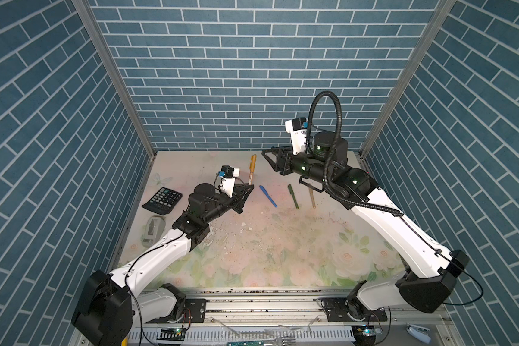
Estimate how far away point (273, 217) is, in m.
0.988
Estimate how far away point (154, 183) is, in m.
1.102
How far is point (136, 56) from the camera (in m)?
0.876
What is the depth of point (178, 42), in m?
0.834
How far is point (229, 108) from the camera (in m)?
1.056
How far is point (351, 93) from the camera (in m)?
1.000
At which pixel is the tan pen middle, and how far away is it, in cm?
(310, 187), 55.0 cm
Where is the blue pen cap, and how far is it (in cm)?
(263, 189), 107.8 cm
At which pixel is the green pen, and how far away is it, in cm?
(290, 189), 107.3 cm
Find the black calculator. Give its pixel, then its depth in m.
(163, 202), 1.007 m
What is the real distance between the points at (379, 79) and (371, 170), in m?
0.488
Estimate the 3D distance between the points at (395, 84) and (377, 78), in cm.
9.5
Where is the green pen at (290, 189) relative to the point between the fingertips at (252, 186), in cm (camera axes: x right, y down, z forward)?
18.8, 3.5, 32.6
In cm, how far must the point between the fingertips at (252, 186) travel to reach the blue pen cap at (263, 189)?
33.7
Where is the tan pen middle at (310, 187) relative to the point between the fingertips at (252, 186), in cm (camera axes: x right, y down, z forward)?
14.1, -0.9, -19.7
